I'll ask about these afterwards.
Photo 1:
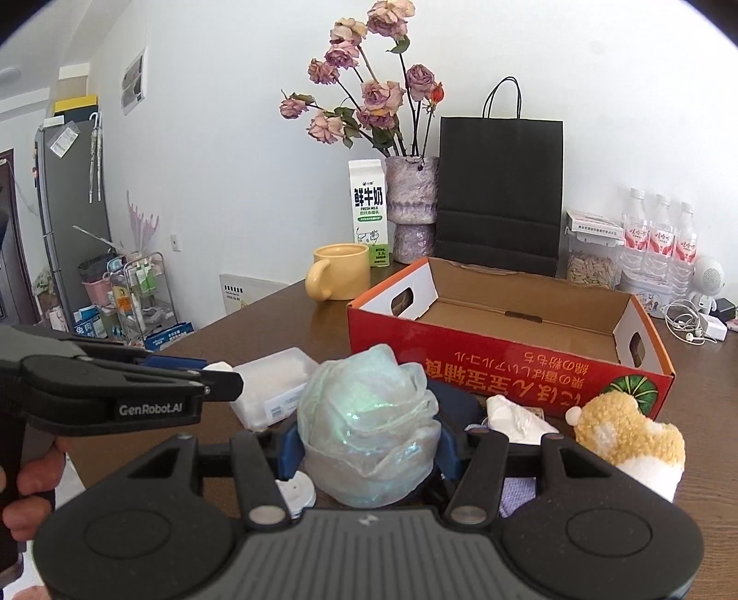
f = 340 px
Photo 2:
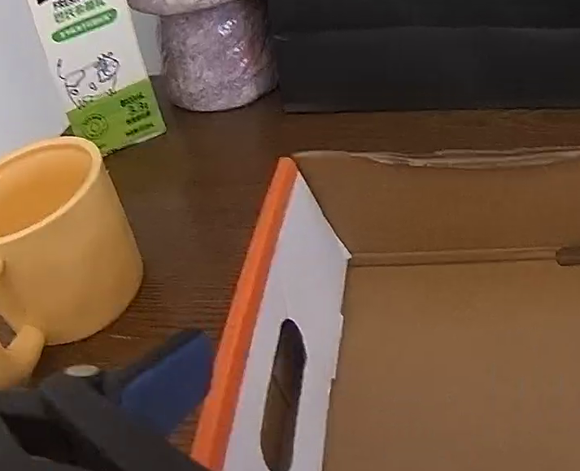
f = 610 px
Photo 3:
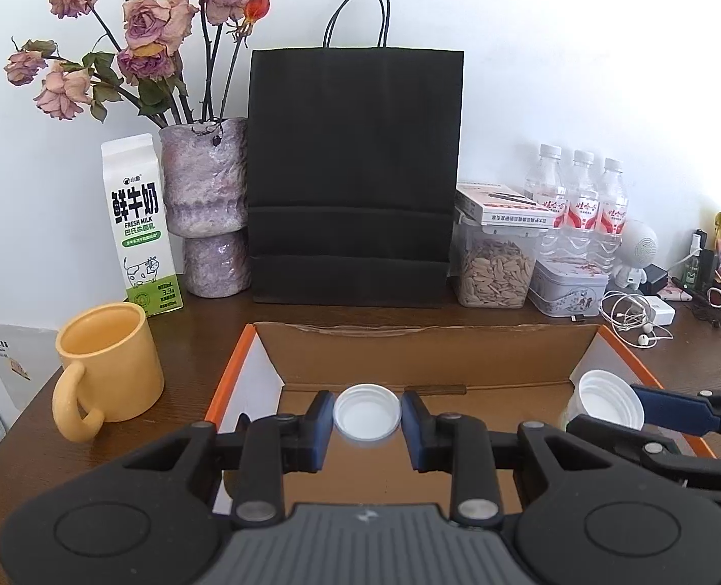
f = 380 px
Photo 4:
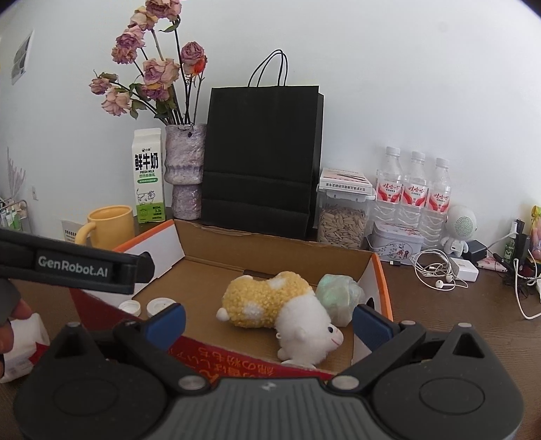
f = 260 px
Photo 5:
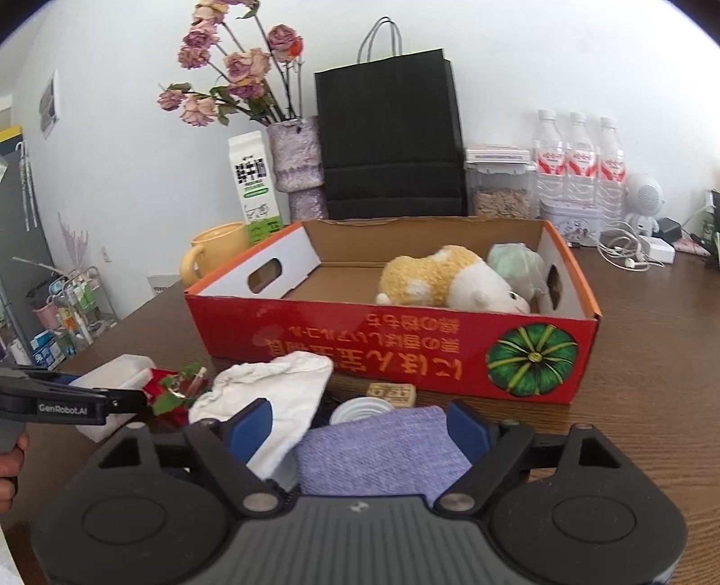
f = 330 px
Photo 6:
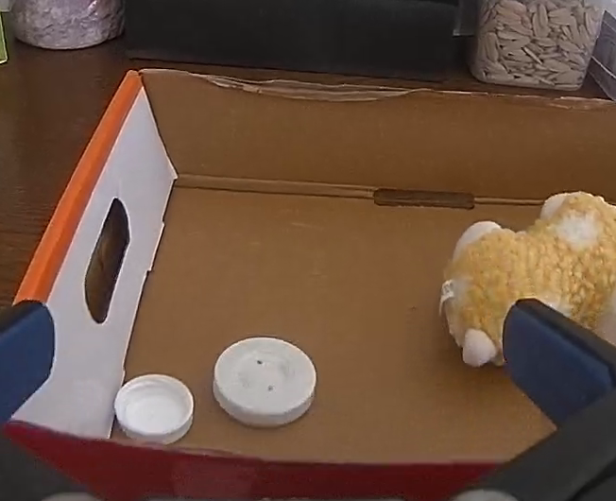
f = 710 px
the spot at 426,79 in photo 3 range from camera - 38.0 cm
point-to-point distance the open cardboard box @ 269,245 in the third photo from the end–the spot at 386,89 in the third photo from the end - 46.2 cm
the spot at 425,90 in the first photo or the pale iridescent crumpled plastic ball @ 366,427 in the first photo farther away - the spot at 425,90 in the first photo
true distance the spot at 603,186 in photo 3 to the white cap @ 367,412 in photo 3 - 57.1 cm
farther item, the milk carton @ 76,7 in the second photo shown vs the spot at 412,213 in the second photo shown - the milk carton @ 76,7 in the second photo shown
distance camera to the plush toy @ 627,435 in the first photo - 18.4 cm
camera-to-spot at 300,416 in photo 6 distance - 28.0 cm
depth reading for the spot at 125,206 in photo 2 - 41.6 cm
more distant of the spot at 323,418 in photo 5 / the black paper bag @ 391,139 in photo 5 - the black paper bag @ 391,139 in photo 5
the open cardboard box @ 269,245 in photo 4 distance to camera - 38.6 cm
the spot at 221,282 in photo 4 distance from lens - 37.6 cm
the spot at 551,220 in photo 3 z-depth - 40.3 cm
